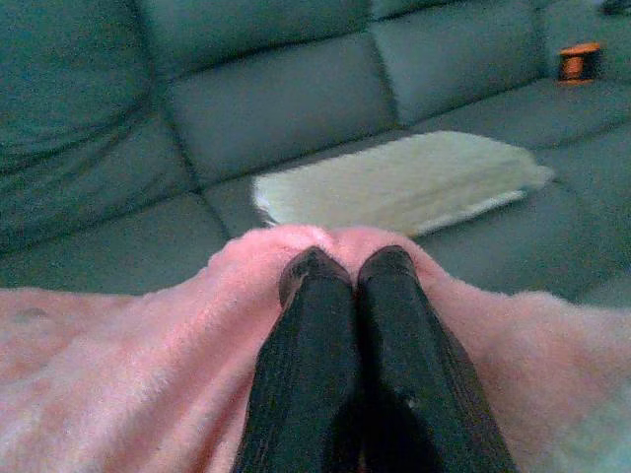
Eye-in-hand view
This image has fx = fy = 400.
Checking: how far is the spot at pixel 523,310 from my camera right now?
Roughly 8.2 centimetres.
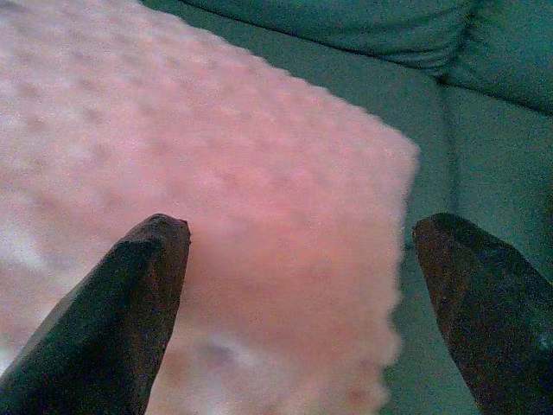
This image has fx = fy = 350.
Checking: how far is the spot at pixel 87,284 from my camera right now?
Roughly 6.4 centimetres.
